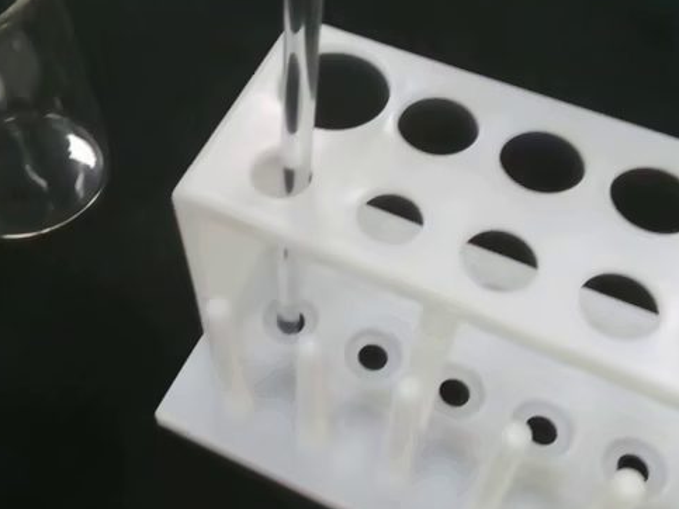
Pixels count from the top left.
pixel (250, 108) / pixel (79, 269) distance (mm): 110
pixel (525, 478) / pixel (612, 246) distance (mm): 89
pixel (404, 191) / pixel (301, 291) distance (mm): 77
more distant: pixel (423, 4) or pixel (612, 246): pixel (423, 4)
